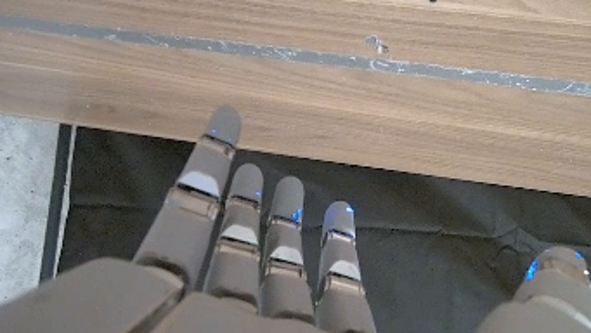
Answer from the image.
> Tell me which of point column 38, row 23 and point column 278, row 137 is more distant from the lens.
point column 278, row 137
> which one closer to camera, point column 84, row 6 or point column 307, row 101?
point column 84, row 6
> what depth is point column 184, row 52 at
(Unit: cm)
41.8 cm
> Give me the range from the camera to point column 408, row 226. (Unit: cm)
59.0 cm
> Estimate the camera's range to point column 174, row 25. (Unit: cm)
38.2 cm
